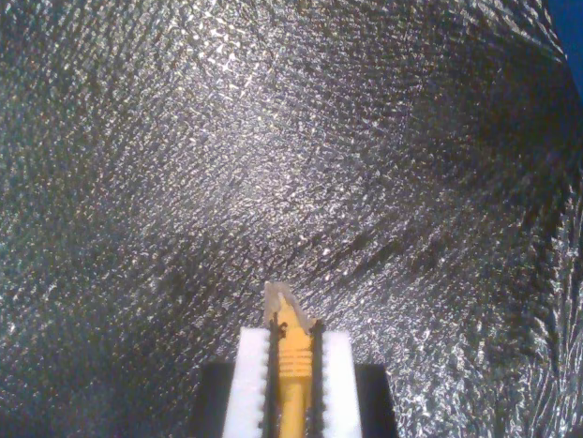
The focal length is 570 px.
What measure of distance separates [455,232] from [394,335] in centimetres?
7.7

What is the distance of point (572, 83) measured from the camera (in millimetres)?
384

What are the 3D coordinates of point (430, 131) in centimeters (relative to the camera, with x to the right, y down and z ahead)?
(9.2, -5.8, 37.7)

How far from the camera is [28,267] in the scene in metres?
0.359

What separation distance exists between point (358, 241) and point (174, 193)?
12.2 centimetres

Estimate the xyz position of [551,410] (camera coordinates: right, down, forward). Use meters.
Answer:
(0.159, 0.117, 0.349)

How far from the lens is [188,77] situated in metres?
0.377

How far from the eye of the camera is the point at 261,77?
0.379 meters

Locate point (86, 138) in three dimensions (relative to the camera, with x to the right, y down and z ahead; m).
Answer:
(-0.131, -0.052, 0.370)

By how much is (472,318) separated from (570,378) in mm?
69

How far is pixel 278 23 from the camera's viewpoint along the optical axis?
0.382m

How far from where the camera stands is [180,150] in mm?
371

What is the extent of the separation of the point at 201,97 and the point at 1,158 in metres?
0.132

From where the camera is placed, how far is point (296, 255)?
36.3 centimetres

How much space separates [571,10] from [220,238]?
0.267 m

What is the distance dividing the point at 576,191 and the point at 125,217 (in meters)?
0.292

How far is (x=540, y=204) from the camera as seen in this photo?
0.370 m

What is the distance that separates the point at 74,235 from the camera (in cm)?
36.2
